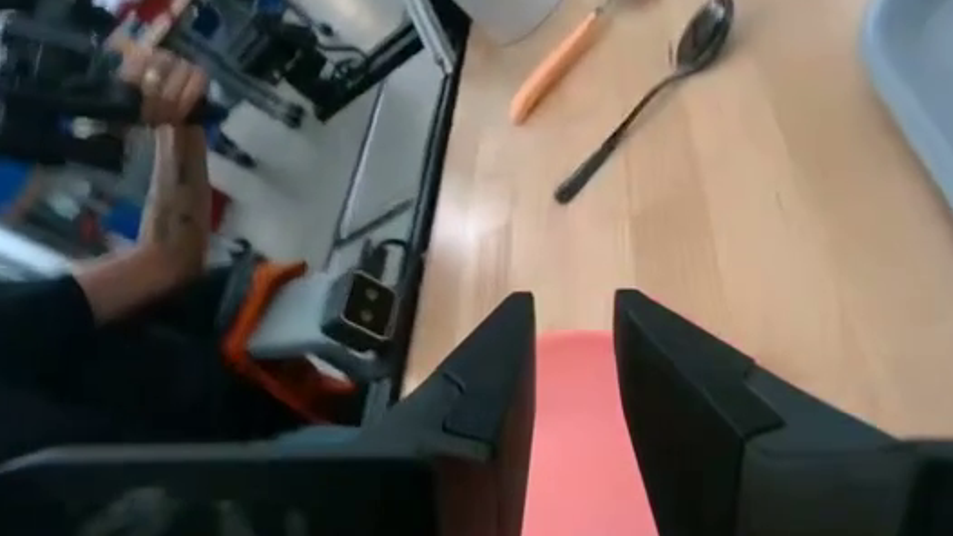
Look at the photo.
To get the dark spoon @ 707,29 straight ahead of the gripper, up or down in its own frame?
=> up
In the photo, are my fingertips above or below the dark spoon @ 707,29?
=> below
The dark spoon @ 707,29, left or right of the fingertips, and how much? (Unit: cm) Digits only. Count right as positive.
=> 10.5
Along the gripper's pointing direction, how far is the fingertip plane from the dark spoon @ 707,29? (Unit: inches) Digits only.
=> 11.9
